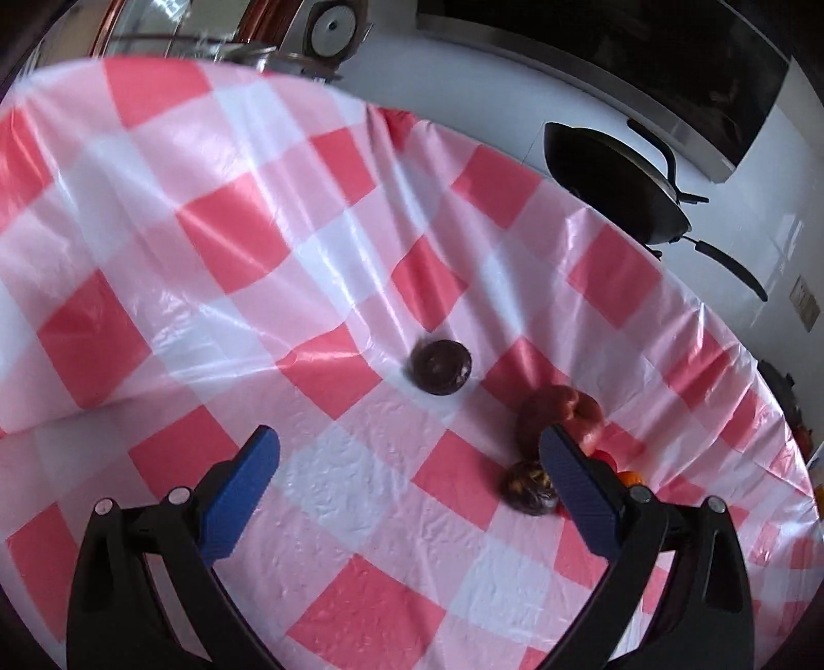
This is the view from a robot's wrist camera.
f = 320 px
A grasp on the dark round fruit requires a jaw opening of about 0.047 m.
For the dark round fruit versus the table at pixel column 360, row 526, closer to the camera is the table.
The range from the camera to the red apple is 0.199 m.
